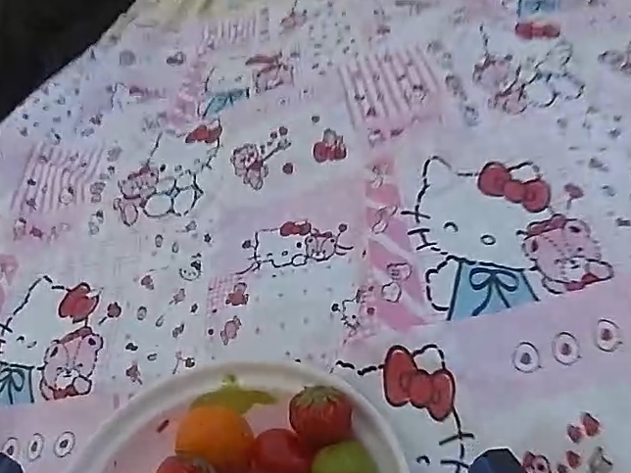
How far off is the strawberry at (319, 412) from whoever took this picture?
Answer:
It's about 11.4in away.
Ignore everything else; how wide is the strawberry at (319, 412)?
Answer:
About 1.2in, judging by the image.
